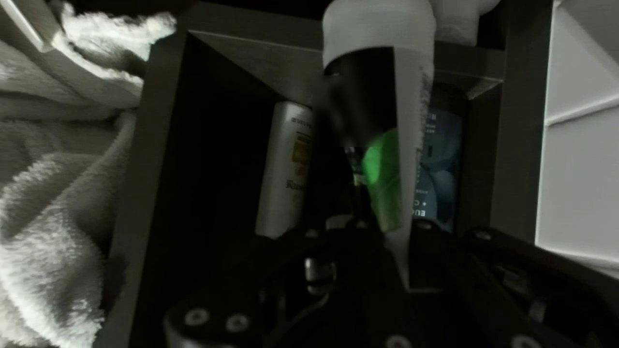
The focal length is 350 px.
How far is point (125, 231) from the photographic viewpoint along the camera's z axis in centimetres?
18.9

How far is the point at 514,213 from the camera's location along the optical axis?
0.20 metres

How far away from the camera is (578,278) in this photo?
3.88 inches

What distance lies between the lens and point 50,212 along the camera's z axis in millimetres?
171

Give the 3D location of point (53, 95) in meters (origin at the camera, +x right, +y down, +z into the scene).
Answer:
(-0.153, -0.047, 0.213)

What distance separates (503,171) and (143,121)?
20.3cm

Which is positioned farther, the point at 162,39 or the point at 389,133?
the point at 162,39

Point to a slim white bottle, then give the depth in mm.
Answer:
(285, 169), 293 mm

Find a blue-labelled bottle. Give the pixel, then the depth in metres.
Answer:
(442, 160), 0.216 metres

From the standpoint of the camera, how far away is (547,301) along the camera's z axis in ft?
0.33

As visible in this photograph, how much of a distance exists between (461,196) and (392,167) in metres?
0.13

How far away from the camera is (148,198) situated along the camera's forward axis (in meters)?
0.19

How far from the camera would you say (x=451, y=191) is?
0.22 metres

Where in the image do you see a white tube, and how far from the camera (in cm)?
(390, 154), 12.0 cm

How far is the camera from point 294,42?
0.639 feet

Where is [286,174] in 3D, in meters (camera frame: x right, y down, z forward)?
(-0.019, 0.001, 0.293)

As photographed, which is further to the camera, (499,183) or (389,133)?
(499,183)

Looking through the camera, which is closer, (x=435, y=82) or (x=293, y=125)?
(x=435, y=82)

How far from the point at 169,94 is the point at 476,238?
0.558ft

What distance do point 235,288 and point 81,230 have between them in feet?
0.43
